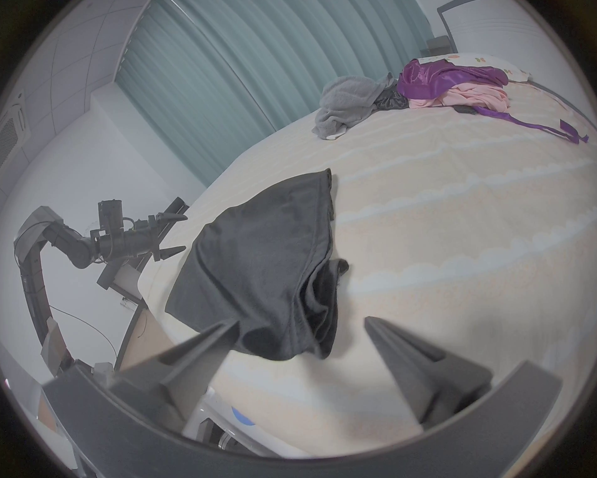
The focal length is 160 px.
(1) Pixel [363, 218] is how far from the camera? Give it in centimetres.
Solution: 15.1cm
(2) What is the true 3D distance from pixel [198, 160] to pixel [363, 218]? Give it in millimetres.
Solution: 2606mm
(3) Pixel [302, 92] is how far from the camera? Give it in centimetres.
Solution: 112.7cm
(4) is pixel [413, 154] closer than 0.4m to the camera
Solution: Yep
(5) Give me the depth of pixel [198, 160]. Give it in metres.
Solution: 1.974m
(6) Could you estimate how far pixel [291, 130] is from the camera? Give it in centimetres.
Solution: 78.9cm
